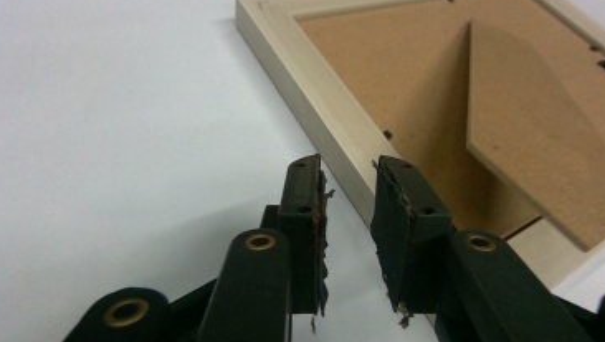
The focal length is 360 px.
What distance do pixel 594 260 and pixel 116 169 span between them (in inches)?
8.72

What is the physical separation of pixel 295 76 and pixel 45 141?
11.1cm

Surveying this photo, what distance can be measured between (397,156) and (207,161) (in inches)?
3.32

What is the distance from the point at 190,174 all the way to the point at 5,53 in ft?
0.367

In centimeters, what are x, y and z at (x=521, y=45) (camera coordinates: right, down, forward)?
(13.9, -8.0, 22.2)

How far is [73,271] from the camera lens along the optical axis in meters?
0.127

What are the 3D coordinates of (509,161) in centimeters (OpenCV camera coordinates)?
(7.3, -0.3, 12.3)

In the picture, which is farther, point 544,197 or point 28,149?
point 28,149

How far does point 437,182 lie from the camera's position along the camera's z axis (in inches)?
6.43

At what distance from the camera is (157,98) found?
0.578 feet

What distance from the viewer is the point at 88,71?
0.179 metres

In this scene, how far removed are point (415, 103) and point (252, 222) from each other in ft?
0.344

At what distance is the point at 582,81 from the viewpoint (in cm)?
22.0

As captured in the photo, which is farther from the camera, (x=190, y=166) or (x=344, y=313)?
(x=190, y=166)

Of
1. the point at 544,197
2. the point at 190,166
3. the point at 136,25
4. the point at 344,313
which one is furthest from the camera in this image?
the point at 136,25

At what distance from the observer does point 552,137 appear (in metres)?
0.142

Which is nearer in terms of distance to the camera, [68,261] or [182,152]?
[68,261]

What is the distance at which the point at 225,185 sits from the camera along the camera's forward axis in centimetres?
15.5

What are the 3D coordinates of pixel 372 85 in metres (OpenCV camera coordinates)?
(0.037, -0.045, 0.187)

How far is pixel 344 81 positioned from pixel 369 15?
0.063 metres

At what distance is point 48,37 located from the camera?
0.614 ft

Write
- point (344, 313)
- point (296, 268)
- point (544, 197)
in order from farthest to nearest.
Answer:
point (344, 313) → point (544, 197) → point (296, 268)

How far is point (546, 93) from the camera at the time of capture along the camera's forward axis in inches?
6.96
